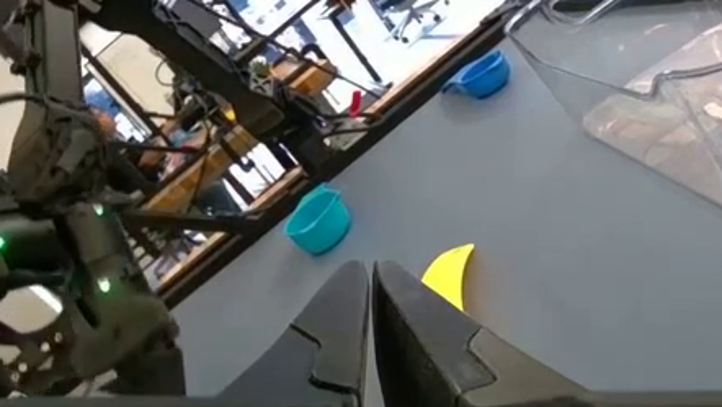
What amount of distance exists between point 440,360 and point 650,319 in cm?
24.0

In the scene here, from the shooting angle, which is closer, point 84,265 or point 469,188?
point 84,265

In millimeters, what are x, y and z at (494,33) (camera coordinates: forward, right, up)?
(724, 175, 225)

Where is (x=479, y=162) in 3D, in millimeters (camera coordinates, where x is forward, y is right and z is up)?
(499, 107, 37)

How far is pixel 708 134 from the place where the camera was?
13.47 inches

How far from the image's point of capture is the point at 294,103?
0.713 m

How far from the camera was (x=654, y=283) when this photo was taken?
0.283 metres

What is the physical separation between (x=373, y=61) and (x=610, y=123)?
10.108ft

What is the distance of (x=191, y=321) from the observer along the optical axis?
2.117 ft

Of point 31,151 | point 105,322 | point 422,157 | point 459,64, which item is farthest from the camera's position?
point 459,64

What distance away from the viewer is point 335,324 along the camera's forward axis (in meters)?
0.078

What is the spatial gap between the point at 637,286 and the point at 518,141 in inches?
8.62

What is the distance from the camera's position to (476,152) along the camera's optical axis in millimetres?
518

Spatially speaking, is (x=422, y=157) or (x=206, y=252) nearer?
(x=422, y=157)

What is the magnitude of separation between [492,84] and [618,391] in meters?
0.410

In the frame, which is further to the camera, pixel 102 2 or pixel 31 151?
pixel 102 2

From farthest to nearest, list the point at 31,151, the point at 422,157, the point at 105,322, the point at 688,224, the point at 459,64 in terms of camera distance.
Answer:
the point at 459,64 → the point at 422,157 → the point at 31,151 → the point at 105,322 → the point at 688,224

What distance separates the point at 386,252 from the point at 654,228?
221 mm

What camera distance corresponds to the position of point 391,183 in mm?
586

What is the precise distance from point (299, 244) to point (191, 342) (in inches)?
6.72

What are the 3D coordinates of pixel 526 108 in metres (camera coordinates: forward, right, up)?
(0.522, 0.157, 0.090)

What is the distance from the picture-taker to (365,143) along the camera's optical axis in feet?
2.373

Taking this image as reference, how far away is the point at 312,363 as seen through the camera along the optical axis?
0.066 meters
